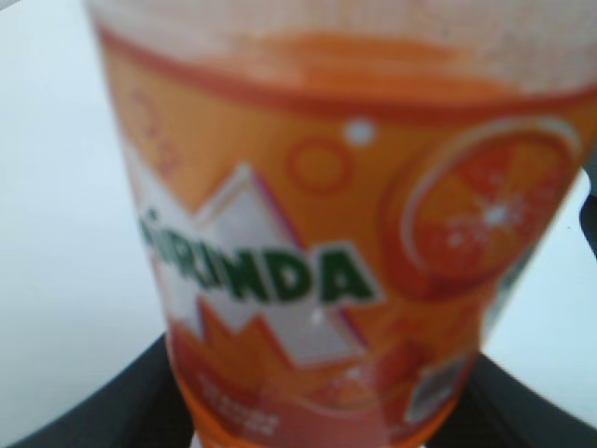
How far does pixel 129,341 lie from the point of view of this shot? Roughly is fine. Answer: 21 cm from the camera.
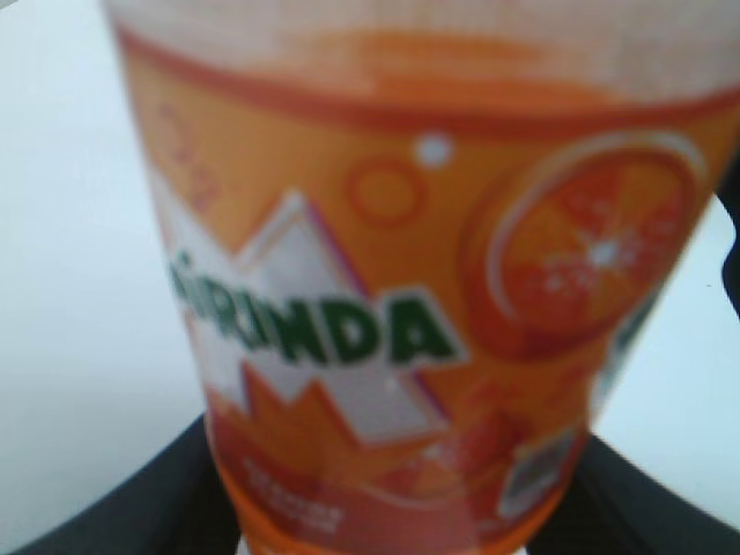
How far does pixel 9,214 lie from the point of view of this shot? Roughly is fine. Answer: 29 cm from the camera.
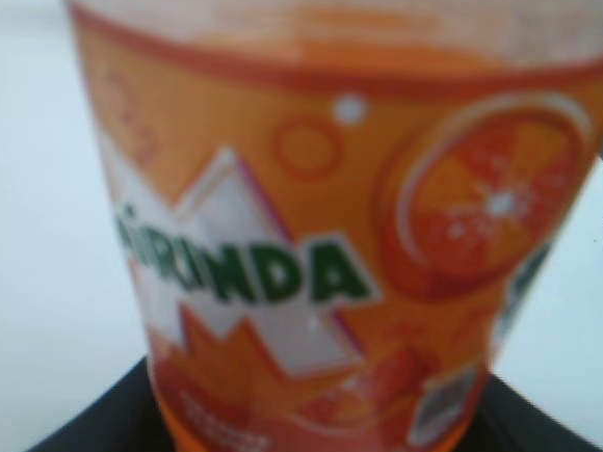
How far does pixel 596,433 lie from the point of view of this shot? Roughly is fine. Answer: 20 cm from the camera.
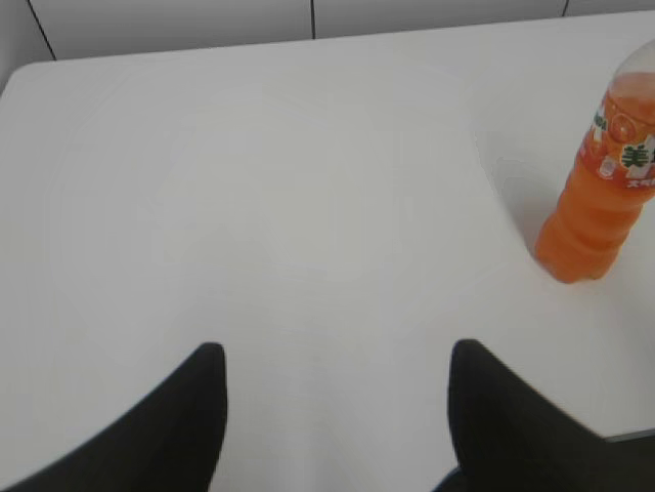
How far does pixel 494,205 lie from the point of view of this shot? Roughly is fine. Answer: 49 cm from the camera.
